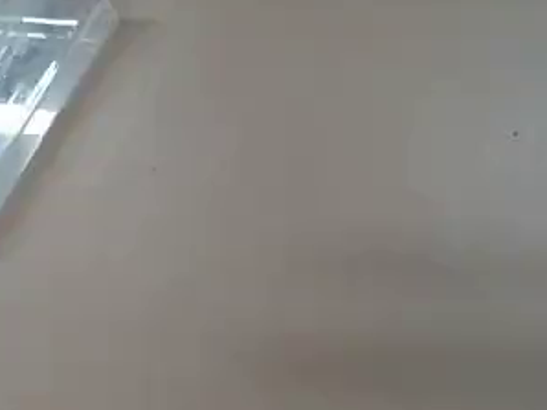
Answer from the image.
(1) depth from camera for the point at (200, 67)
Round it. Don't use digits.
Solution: Sixty centimetres.
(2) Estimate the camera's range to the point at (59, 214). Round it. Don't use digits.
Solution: Fifty-nine centimetres.
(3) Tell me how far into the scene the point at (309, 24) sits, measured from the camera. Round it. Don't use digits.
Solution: Sixty-one centimetres.
